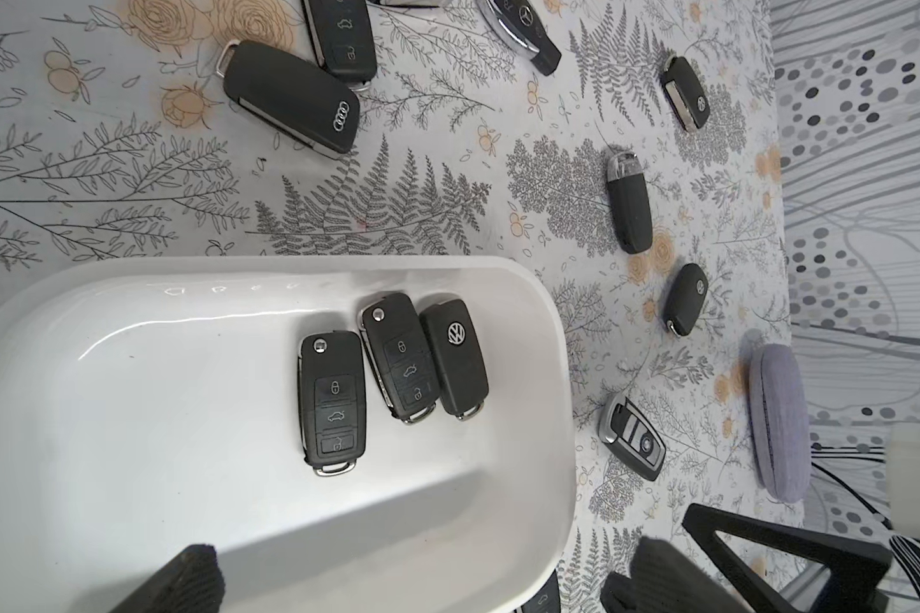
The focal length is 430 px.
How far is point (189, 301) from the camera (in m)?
0.202
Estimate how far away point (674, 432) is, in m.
0.407
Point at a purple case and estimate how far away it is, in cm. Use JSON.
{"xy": [779, 422], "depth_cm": 45.5}
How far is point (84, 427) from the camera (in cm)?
18.0
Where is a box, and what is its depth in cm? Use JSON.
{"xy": [183, 441], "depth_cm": 19.8}
